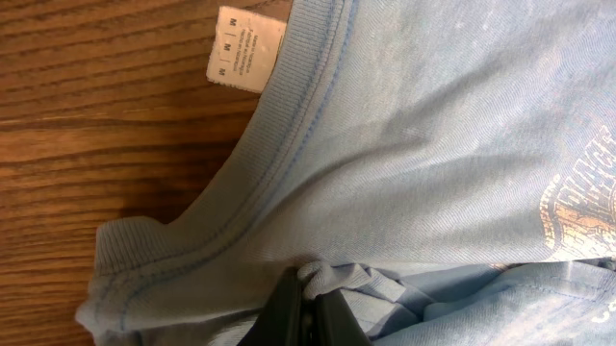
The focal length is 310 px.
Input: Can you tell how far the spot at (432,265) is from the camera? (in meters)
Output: 0.131 m
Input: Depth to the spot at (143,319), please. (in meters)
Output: 0.117 m
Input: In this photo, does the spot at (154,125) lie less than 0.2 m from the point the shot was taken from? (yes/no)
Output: yes
